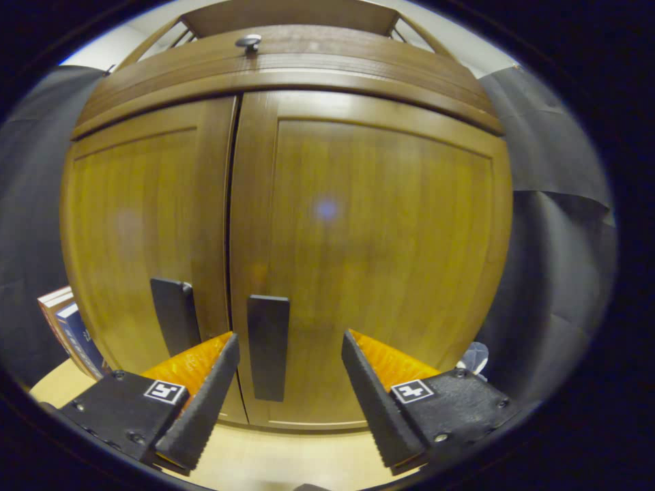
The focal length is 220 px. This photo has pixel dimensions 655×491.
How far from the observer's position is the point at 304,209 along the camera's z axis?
160 mm

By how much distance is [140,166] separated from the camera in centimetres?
13.6

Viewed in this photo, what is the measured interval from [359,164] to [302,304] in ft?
0.45

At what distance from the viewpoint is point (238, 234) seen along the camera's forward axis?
0.16 metres

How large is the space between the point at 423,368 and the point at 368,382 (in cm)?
3.2

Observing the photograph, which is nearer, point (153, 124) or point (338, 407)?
point (153, 124)

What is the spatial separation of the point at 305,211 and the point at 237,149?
78 mm

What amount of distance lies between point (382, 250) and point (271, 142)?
130 mm

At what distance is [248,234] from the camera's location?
0.16 metres

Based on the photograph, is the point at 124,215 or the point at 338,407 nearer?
the point at 124,215

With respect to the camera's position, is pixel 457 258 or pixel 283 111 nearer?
pixel 283 111

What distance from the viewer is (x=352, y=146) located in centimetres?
15.3

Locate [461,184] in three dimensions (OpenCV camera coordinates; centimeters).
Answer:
(12.5, -6.2, 16.5)

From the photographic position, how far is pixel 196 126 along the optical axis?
137mm

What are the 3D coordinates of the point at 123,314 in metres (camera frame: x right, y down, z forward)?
(-0.245, 0.098, 0.164)

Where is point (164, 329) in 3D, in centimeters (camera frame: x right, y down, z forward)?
(-14.3, 8.7, 14.1)

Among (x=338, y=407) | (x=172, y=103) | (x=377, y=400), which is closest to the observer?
(x=377, y=400)

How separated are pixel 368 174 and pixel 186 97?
0.19 meters

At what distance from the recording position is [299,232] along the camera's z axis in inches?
6.46

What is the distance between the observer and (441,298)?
18.7 centimetres

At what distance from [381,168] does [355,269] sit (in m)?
0.09

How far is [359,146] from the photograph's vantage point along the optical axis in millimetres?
153

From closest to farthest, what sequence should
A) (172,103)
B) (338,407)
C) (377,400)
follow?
(377,400), (172,103), (338,407)
